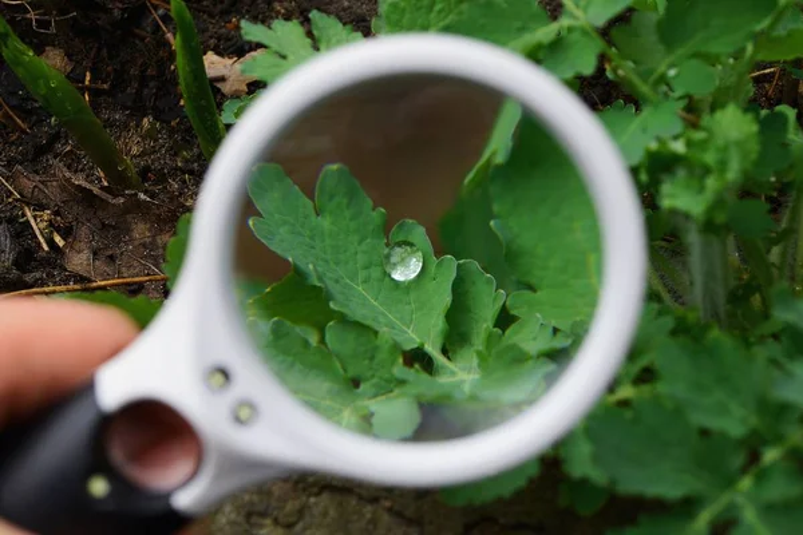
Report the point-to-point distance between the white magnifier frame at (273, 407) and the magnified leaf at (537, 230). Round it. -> The distance is about 0.08 m.
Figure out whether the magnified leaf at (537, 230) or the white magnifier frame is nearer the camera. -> The white magnifier frame.
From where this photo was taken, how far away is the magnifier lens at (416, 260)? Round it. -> I'd say 0.33 m.
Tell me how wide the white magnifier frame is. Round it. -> The white magnifier frame: about 0.08 m.
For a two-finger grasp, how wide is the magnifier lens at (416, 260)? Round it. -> About 0.08 m, judging by the image.
